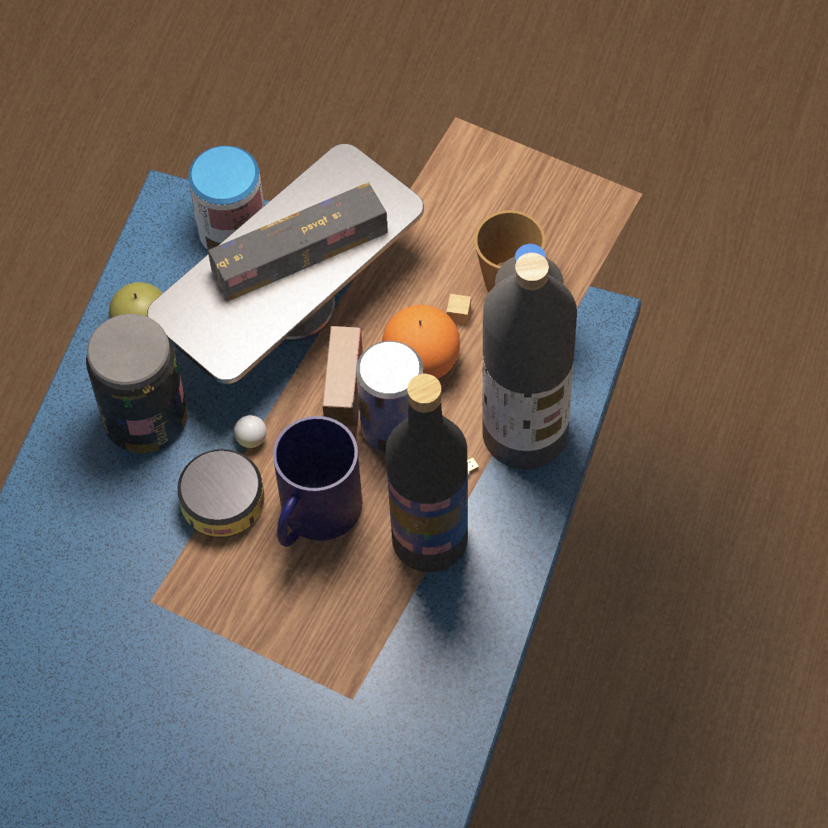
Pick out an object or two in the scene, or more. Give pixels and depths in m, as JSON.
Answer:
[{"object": "box", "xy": [343, 377], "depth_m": 2.315}, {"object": "bottle", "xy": [427, 482], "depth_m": 2.122}]

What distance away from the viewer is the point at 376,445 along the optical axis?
234.1 centimetres

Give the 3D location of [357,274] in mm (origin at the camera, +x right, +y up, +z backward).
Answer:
(-58, 142, -2355)

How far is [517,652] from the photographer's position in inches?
88.34

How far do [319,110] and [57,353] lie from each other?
0.573 m

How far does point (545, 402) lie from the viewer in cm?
222.5

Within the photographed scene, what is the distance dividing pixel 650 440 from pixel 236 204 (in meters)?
1.083

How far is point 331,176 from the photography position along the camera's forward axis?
2.407m

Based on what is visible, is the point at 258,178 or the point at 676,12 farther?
the point at 676,12

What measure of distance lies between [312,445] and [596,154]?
1371 mm

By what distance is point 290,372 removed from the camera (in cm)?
240.2

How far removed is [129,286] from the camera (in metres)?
2.393

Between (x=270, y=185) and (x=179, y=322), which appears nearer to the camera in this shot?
(x=179, y=322)

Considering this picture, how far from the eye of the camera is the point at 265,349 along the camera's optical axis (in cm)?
230.8

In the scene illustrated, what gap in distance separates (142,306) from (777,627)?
1.169 metres

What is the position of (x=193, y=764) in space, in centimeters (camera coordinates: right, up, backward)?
(-21.0, -33.3, -219.5)

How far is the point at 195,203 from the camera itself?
2404 millimetres

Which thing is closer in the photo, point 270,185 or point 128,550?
point 128,550
